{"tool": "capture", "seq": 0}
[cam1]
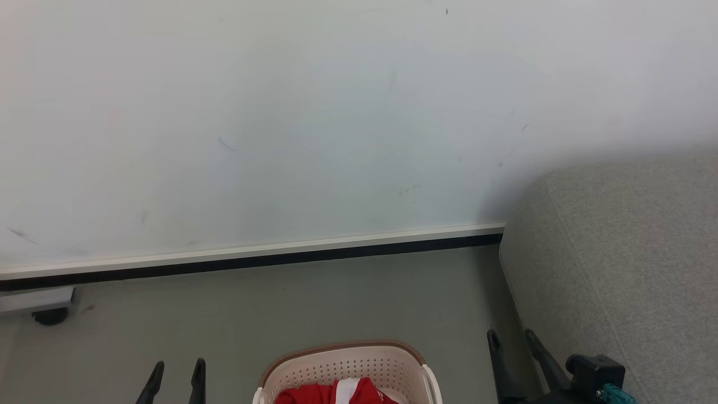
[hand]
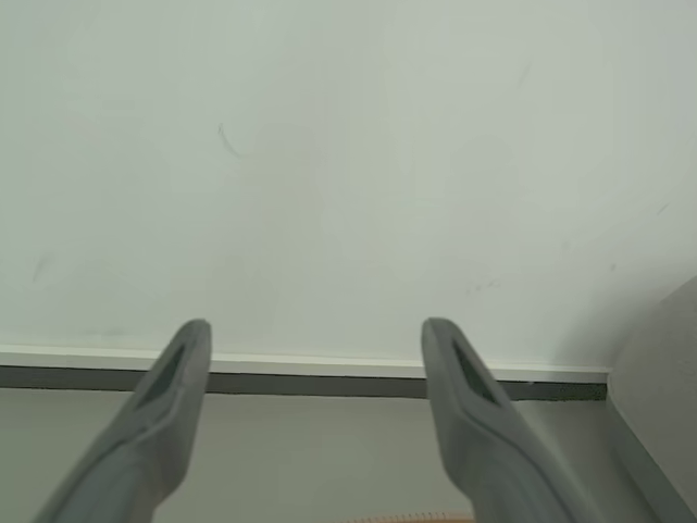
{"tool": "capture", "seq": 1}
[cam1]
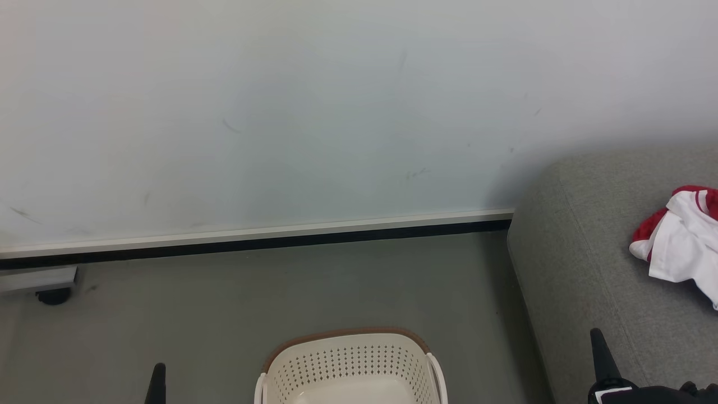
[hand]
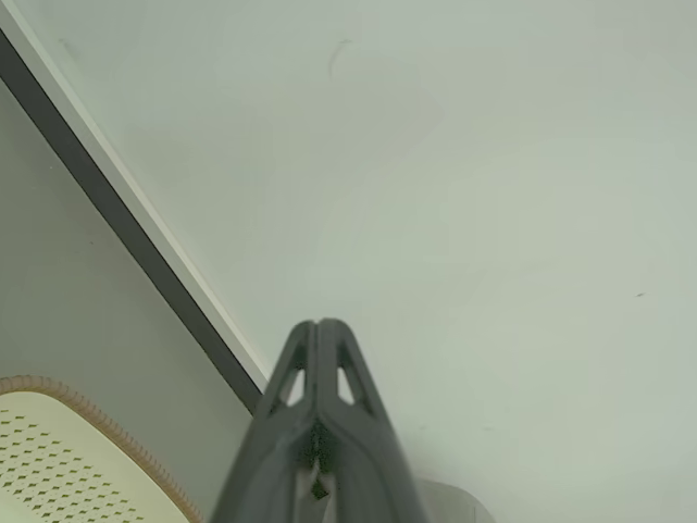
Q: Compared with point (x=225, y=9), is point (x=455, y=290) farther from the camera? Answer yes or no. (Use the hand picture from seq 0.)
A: Yes.
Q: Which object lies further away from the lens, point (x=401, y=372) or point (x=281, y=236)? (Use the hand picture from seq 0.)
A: Looks like point (x=401, y=372).
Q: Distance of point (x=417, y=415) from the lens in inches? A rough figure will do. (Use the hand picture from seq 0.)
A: Close to 32 inches.
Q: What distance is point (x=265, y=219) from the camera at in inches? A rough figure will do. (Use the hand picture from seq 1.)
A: About 28 inches.
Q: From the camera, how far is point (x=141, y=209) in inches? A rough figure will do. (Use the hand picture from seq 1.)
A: 27 inches or so.
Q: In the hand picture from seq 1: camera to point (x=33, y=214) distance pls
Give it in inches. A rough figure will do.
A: 24 inches or so.
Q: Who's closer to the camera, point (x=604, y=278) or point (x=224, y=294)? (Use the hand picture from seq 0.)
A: Point (x=224, y=294) is the nearer one.
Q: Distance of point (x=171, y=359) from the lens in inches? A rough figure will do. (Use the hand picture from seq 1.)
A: Point (x=171, y=359) sits about 29 inches away.
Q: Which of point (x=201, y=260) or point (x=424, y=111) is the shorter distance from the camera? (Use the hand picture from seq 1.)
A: It looks like point (x=424, y=111) is nearer.
